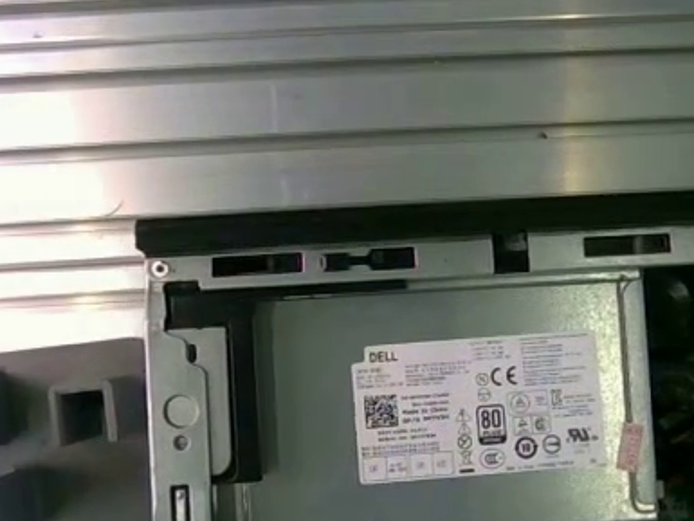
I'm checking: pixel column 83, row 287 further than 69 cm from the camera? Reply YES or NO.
NO
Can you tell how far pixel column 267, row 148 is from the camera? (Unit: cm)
Close to 38.9 cm.
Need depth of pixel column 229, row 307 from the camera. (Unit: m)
Roughly 0.210 m.
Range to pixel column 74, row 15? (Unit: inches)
Around 15.5 in.
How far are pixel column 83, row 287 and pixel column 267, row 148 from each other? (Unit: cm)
approx 12.3 cm
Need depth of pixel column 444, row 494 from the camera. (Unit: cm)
Depth: 21.6 cm.
